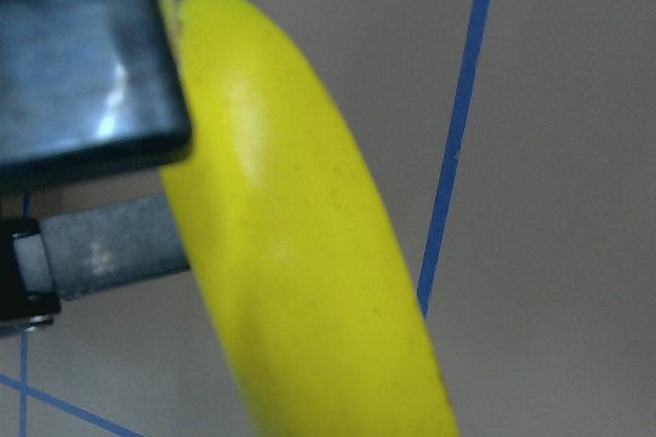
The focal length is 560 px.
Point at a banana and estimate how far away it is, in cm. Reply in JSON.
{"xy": [290, 243], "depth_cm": 8.9}
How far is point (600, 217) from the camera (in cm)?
33.0
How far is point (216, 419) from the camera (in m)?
0.48
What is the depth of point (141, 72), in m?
0.06
